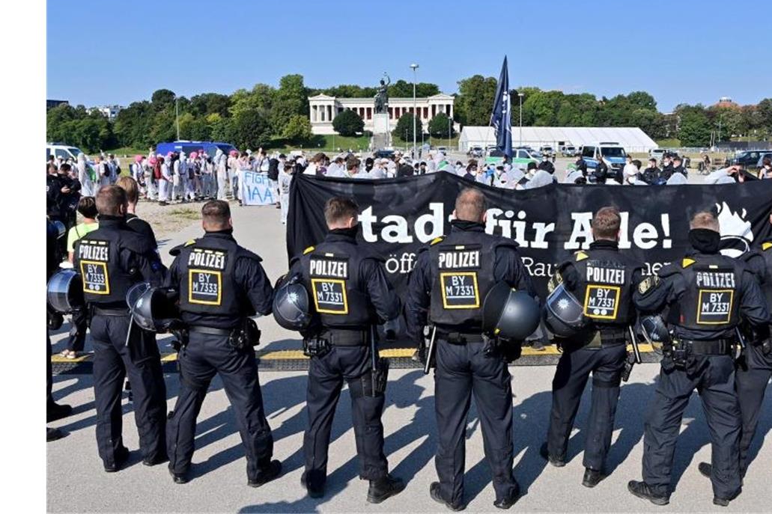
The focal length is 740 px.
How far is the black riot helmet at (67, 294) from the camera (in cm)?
584.0
